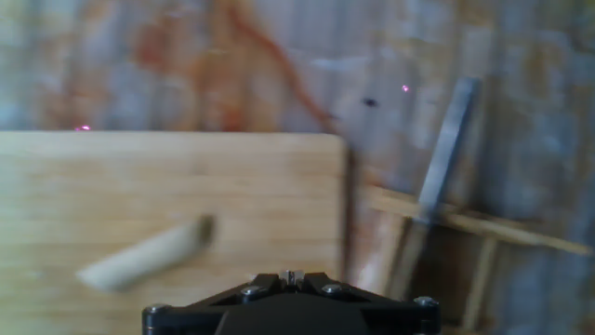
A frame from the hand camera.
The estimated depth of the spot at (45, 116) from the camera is 384 mm.
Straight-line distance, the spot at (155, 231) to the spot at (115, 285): 57 mm.
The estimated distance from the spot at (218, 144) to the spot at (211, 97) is 49 mm.
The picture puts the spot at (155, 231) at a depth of 375 mm.
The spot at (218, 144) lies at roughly 379 mm from the camera.
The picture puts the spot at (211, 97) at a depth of 396 mm.
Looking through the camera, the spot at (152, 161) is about 375 mm away.
